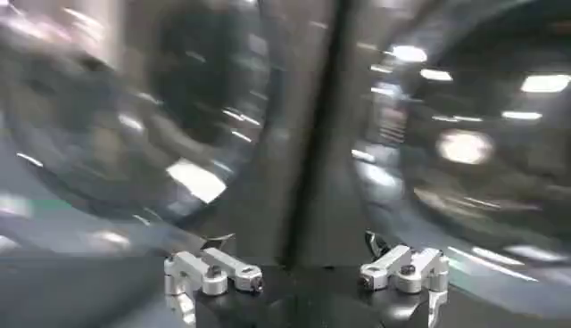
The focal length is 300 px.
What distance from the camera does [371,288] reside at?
136mm

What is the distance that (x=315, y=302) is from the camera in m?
0.13
